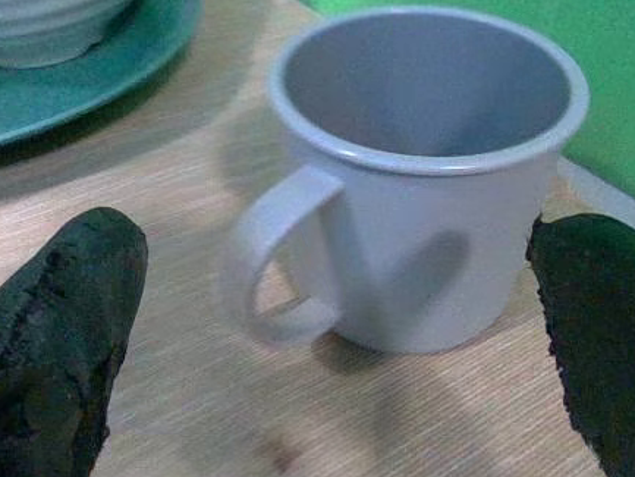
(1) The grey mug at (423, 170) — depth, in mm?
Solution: 125 mm
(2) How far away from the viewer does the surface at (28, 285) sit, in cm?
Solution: 7.1 cm
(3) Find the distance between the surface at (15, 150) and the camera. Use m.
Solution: 0.241 m
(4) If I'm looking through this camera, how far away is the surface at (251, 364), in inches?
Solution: 6.9 in
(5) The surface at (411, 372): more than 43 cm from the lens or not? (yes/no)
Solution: no
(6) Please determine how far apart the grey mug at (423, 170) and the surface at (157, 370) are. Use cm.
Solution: 9.9 cm
